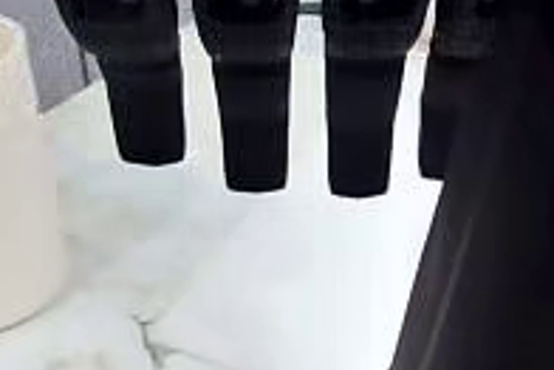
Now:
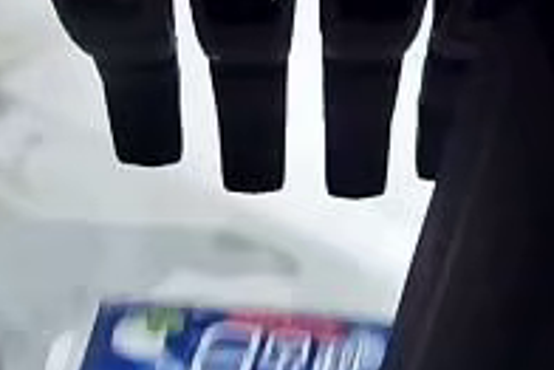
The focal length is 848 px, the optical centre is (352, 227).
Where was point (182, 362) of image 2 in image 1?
out of view
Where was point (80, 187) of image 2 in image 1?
out of view
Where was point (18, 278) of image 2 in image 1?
out of view
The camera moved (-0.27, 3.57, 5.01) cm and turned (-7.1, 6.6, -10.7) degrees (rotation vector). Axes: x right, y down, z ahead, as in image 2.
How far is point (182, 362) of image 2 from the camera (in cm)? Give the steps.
In image 1: out of view, so can't triangulate
Depth ≈ 23.7 cm
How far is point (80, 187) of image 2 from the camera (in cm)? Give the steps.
In image 1: out of view, so can't triangulate
Depth ≈ 28.9 cm
